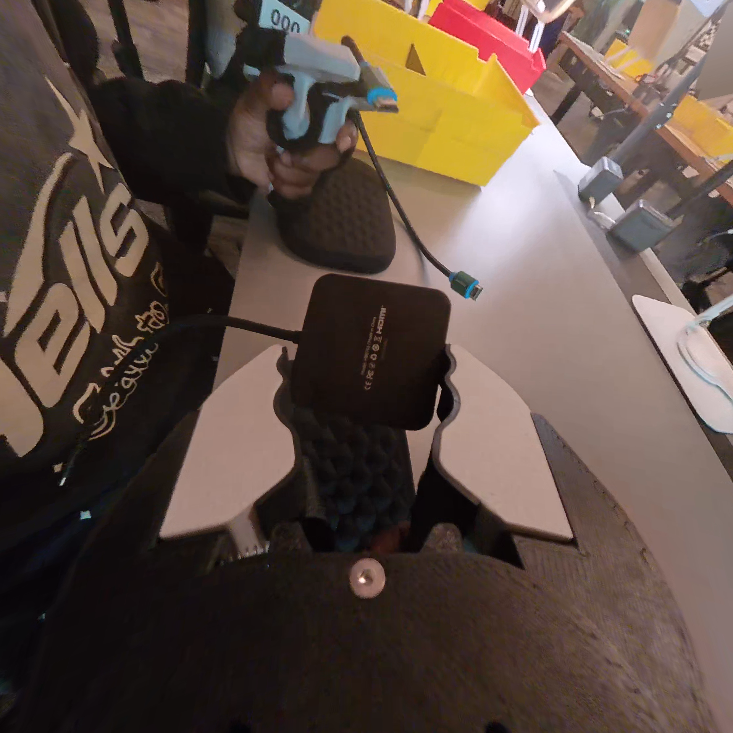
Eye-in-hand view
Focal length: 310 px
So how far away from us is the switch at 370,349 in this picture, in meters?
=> 0.134 meters
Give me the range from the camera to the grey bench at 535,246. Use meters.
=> 0.477 meters
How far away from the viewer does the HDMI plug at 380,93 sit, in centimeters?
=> 17.6 centimeters
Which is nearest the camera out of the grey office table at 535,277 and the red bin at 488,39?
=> the grey office table
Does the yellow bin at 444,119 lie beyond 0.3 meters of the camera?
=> yes
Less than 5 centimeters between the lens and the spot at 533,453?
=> no
